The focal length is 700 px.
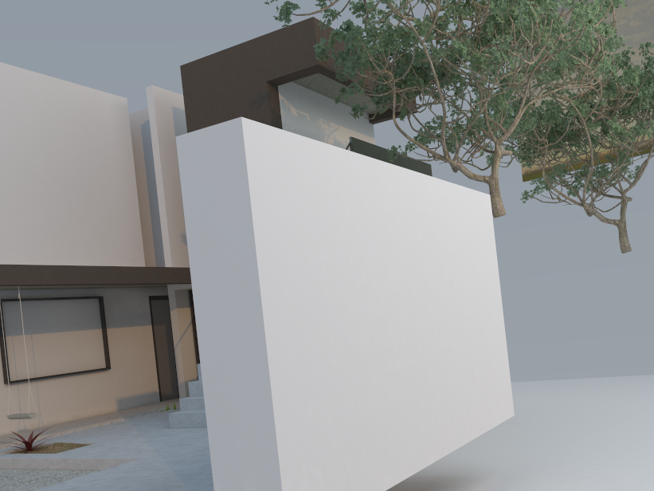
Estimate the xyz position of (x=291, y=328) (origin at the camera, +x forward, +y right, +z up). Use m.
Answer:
(4.04, -0.20, -0.48)

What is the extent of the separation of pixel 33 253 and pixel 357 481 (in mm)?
8762

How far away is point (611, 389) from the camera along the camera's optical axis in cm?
1294

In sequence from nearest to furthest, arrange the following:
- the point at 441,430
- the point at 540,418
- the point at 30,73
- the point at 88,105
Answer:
the point at 441,430
the point at 540,418
the point at 30,73
the point at 88,105

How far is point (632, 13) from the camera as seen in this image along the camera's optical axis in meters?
19.7

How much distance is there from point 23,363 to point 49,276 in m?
2.39

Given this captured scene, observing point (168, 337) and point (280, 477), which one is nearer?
point (280, 477)

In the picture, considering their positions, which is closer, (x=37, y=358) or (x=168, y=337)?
(x=37, y=358)

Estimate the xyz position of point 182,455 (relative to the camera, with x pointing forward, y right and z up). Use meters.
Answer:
(6.43, -1.34, -1.95)

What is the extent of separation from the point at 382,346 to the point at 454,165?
513cm

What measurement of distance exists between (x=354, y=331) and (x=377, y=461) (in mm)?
906

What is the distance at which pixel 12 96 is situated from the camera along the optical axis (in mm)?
11734

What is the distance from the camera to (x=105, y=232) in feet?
42.2

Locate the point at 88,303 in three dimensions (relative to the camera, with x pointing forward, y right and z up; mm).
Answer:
(12237, -4102, -1003)

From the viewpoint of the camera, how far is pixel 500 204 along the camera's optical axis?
9437mm

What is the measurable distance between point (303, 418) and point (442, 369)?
6.96 feet

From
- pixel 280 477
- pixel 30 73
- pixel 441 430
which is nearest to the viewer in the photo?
pixel 280 477

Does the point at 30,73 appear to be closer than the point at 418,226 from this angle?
No

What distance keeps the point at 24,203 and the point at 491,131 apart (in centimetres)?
736

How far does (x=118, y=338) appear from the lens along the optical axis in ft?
41.6

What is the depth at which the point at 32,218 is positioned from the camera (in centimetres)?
1162

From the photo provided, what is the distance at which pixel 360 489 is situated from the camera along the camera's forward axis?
441cm

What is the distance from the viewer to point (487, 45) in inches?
366
